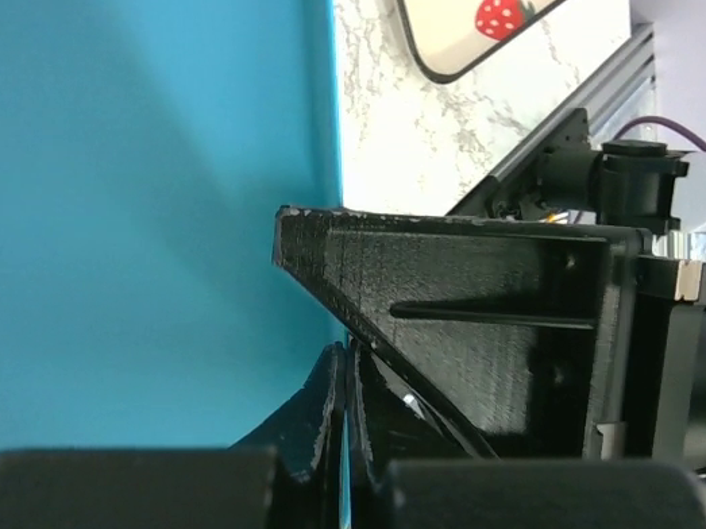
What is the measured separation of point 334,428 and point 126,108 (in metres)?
0.11

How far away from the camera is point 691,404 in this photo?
14.5cm

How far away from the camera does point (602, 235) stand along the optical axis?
12.5cm

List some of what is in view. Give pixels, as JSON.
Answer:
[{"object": "lid", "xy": [115, 161]}]

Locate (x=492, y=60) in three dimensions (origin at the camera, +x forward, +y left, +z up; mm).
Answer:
(487, -127, 186)

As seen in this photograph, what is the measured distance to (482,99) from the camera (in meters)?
0.49

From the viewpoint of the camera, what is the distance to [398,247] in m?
0.13

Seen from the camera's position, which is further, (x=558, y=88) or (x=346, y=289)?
(x=558, y=88)

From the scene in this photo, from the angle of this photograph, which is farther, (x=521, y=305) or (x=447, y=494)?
(x=521, y=305)

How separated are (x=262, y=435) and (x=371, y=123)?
34.9 centimetres

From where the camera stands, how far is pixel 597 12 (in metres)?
0.60

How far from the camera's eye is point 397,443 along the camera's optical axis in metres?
0.07

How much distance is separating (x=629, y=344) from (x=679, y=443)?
0.03m

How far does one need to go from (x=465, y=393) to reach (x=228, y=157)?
0.09m

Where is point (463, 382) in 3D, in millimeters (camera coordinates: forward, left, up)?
(130, -27, -29)

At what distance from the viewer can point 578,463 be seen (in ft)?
0.11

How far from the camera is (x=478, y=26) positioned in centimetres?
45.7
